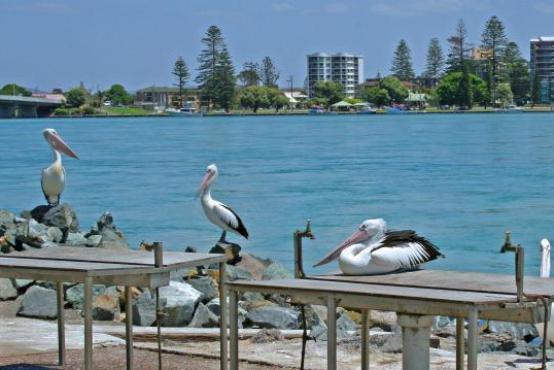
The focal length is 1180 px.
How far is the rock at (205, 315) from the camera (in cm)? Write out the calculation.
Edges: (187, 325), (218, 325)
Physical size ~ 26.0 cm
Size in pixels = 218 - 187 = 31 px
Distance from the camera = focal length * physical size / size in pixels = 1180 * 26.0 / 31 = 989.7 cm
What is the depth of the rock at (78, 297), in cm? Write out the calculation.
Edges: (71, 307), (102, 284)
Physical size ~ 33.5 cm
Size in pixels = sqrt((102 - 71)**2 + (307 - 284)**2) = 39 px
Distance from the camera = focal length * physical size / size in pixels = 1180 * 33.5 / 39 = 1013.6 cm
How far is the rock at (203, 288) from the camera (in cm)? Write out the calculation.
Edges: (194, 277), (212, 299)
Physical size ~ 27.2 cm
Size in pixels = sqrt((212 - 194)**2 + (299 - 277)**2) = 28 px
Distance from the camera = focal length * physical size / size in pixels = 1180 * 27.2 / 28 = 1146.3 cm
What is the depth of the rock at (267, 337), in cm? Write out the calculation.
Edges: (250, 339), (283, 335)
Physical size ~ 25.8 cm
Size in pixels = sqrt((283 - 250)**2 + (339 - 335)**2) = 33 px
Distance from the camera = focal length * physical size / size in pixels = 1180 * 25.8 / 33 = 922.5 cm
